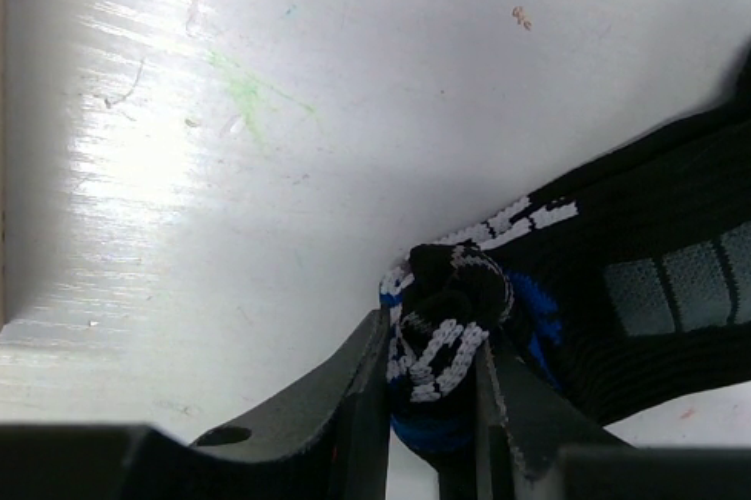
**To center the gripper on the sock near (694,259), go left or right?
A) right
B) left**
A) right

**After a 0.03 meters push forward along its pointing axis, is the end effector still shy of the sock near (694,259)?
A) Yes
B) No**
B) No

